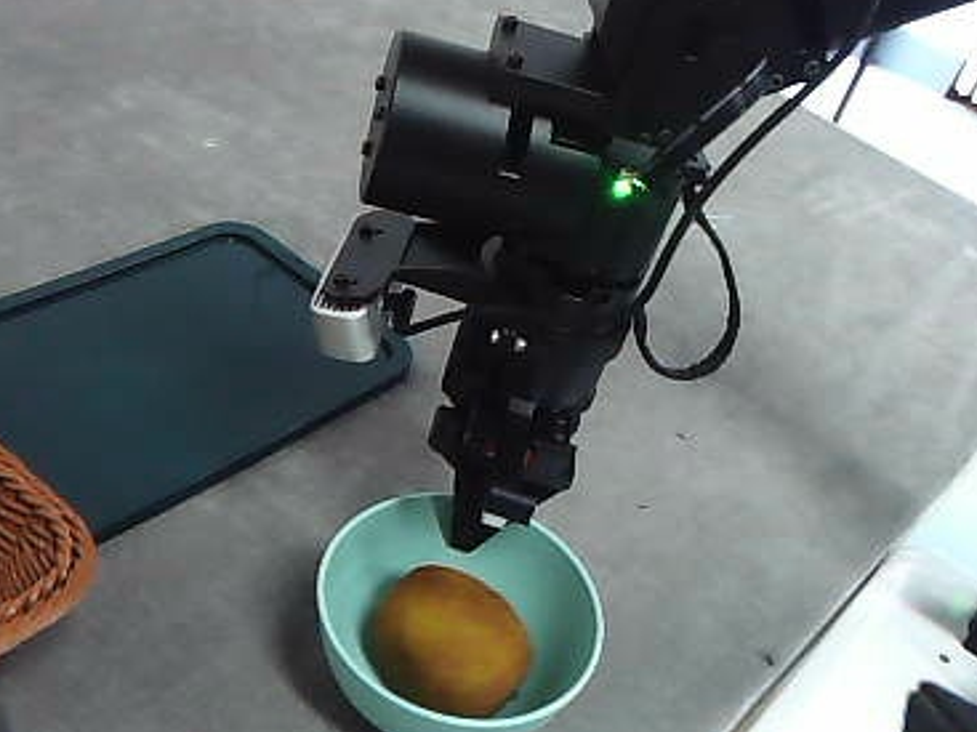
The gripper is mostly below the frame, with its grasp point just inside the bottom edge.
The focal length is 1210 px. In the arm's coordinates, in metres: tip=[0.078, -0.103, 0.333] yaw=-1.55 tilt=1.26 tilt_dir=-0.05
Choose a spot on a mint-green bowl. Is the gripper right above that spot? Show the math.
Mint-green bowl: at (397, 536)
Where the gripper would land: below the image
Gap right in the image ≈ 0.030 m
Gap up in the image ≈ 0.317 m
Image right, in the arm's axes = (cos(yaw), sin(yaw)) = (cos(-1.55), sin(-1.55)) = (0.021, -1.000)
Image up, in the arm's axes = (-sin(yaw), cos(yaw)) = (1.000, 0.021)
Move = gap right × image right + gap up × image up = 0.030 × (0.021, -1.000) + 0.317 × (1.000, 0.021) = (0.318, -0.023) m
Target = tip + move = (0.078, -0.103) + (0.318, -0.023) = (0.396, -0.126) m
Length of the move = √(0.318² + (-0.023)²) = 0.319 m
Lined up (within 0.02 m)? 0.319 ≥ 0.02, so no
